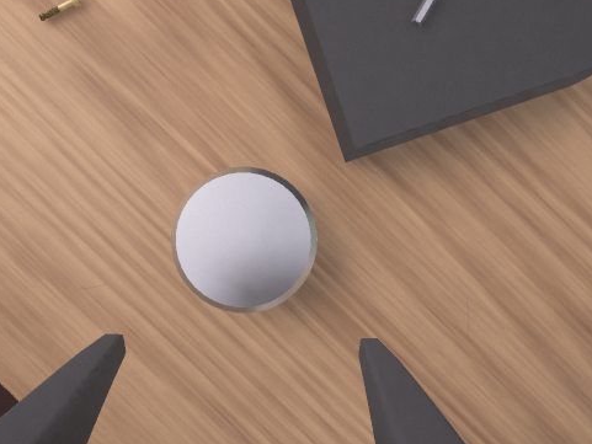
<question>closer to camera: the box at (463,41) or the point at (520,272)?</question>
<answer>the box at (463,41)</answer>
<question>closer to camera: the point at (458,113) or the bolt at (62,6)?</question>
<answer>the point at (458,113)</answer>
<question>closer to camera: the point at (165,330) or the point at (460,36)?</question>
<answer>the point at (460,36)</answer>
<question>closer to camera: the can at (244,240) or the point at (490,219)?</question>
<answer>the can at (244,240)</answer>
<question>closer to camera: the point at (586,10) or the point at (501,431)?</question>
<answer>the point at (586,10)</answer>
